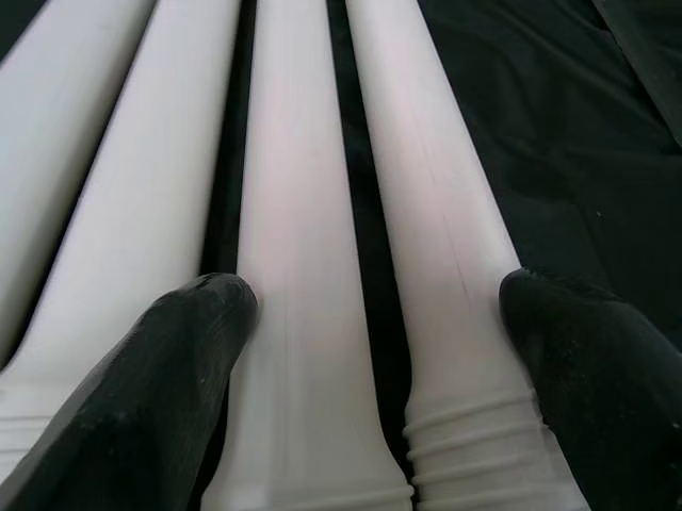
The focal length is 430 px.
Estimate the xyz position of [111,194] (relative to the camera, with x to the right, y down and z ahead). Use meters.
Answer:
(-0.059, -0.015, 0.111)

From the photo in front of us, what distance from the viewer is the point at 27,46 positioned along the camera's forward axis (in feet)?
0.43

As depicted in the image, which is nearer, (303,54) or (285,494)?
(285,494)

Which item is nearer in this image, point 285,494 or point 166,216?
point 285,494

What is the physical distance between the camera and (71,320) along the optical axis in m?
0.09

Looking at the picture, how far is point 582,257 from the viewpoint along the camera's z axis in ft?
0.46

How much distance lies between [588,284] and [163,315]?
74 millimetres

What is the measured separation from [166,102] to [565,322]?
0.409 ft

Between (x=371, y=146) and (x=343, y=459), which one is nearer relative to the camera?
(x=343, y=459)

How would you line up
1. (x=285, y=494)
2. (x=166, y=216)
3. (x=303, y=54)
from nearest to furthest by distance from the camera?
(x=285, y=494), (x=166, y=216), (x=303, y=54)

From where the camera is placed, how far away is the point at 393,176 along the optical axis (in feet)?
0.43

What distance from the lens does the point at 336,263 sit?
0.11 metres

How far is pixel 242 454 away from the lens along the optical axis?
0.09m

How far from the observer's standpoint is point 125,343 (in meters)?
0.07

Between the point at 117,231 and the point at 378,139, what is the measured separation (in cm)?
8.3

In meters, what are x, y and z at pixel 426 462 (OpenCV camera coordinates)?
(0.018, 0.044, 0.089)

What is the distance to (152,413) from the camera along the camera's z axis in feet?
0.19

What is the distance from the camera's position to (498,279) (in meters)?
0.10

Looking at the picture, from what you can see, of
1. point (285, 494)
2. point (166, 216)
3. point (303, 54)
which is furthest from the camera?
point (303, 54)

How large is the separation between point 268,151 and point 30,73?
0.07 meters

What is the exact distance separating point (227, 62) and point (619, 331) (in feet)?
0.49

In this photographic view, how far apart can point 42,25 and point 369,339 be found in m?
0.14

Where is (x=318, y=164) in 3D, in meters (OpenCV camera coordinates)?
(-0.006, -0.025, 0.127)
